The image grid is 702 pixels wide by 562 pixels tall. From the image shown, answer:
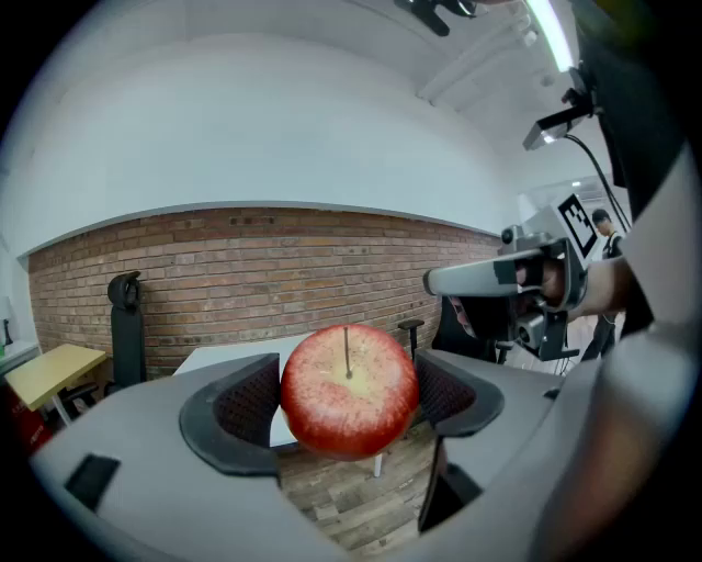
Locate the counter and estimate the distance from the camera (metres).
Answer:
[213,355], 0.587 metres

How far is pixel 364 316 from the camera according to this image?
3.304 ft

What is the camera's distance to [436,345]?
114.1 cm

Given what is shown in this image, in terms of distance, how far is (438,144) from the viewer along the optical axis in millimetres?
1096

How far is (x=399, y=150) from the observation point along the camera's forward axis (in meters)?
0.913

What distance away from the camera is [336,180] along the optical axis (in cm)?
75.1

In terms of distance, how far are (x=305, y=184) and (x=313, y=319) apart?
0.683 m

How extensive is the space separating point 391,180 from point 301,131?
572 millimetres

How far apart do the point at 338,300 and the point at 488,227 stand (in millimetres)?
1902

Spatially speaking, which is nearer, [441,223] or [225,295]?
[225,295]

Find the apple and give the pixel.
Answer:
[348, 390]

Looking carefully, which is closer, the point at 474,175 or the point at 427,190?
the point at 427,190

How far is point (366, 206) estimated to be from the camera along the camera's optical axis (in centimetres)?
83.7

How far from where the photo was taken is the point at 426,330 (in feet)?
4.163

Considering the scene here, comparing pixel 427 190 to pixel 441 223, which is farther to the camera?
pixel 441 223

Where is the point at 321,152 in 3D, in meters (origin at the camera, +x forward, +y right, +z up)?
(0.705, -0.134, 0.641)

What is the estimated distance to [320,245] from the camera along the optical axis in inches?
34.65

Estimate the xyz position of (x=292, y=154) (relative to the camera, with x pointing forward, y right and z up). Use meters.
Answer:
(0.647, -0.265, 0.590)

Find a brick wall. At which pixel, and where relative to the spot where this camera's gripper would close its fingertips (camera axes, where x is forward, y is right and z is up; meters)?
(241, 273), offset (0.611, -0.525, 0.080)

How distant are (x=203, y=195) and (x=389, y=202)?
934 millimetres
